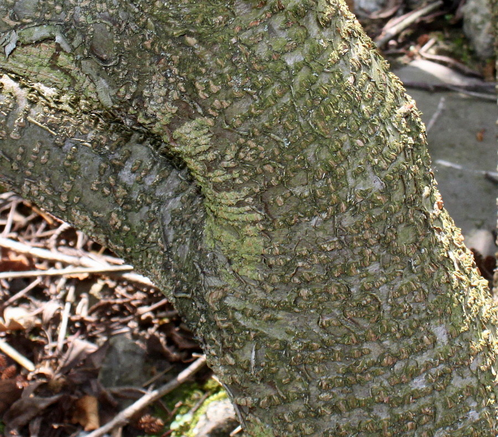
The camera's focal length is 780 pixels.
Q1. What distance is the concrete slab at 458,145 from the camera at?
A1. 90.7 centimetres.

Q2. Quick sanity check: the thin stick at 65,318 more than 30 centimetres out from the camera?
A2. Yes.

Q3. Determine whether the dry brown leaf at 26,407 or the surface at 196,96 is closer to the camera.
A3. The surface at 196,96.

